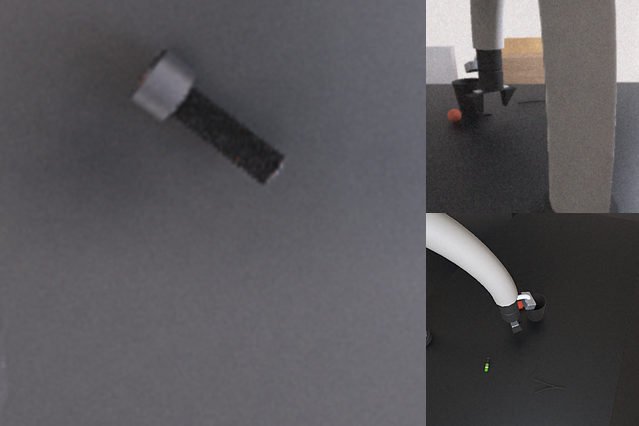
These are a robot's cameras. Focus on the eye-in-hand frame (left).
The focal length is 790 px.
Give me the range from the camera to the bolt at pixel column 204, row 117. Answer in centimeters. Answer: 11.4
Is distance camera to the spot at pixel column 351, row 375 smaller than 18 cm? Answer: Yes.
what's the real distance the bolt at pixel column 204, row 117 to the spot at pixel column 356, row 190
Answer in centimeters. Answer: 2.8
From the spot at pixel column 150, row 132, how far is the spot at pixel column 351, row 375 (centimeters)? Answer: 5.5
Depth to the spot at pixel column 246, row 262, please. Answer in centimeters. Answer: 13.0
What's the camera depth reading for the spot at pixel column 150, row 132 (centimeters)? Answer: 12.2
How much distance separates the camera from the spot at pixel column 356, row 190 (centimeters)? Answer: 12.4
